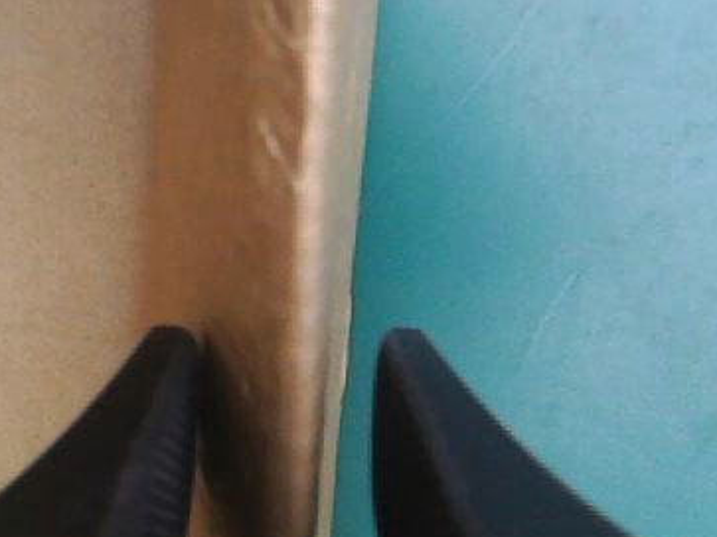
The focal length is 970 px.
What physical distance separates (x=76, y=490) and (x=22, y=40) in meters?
0.130

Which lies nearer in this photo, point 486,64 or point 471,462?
point 471,462

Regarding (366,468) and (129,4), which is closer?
(129,4)

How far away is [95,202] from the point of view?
19.9 cm

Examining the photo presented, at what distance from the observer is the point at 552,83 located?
0.200 meters

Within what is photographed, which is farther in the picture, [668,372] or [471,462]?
[668,372]

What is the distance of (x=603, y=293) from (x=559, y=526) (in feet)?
0.436

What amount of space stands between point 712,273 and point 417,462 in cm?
13.0

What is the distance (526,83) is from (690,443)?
0.271ft

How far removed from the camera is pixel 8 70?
0.190m

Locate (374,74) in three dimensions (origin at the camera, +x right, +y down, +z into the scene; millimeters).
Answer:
(3, -40, 200)

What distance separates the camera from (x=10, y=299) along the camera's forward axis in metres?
0.210

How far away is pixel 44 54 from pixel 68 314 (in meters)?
0.057

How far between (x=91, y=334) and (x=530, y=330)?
9.3cm

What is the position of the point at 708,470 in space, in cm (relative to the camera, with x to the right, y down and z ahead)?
(7.2, 4.1, 21.9)

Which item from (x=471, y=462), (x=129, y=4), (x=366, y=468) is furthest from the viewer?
(x=366, y=468)

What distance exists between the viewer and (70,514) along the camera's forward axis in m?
0.080

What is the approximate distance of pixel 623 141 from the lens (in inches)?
7.96

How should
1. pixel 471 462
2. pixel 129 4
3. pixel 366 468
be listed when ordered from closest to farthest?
pixel 471 462 < pixel 129 4 < pixel 366 468

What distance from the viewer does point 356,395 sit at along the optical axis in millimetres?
217

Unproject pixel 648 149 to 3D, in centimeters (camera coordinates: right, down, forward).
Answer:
(5.8, -2.4, 20.2)

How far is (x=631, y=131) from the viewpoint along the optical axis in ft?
0.661

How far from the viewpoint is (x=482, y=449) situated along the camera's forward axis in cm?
9.4
